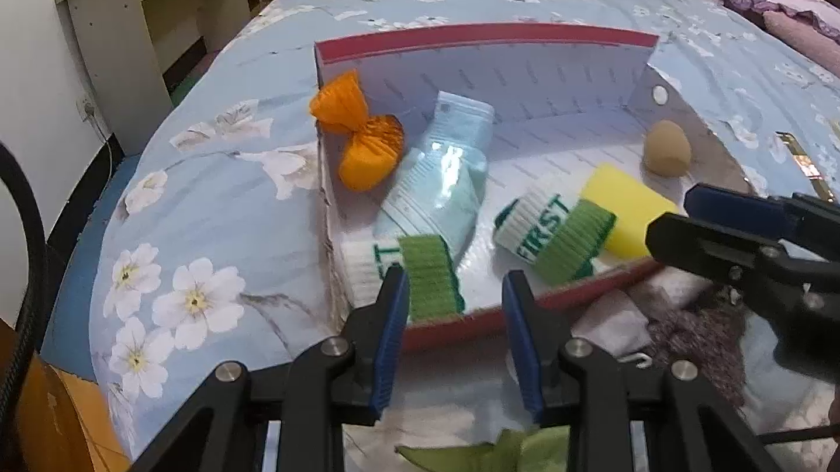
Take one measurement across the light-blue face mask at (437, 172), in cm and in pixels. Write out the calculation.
True size ≈ 5.4 cm
Edges: (402, 160), (484, 188)
Size in the image = √((484 - 402)² + (188 - 160)²) = 87 px
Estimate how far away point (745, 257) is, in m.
0.084
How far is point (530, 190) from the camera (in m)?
0.187
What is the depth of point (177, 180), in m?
0.226
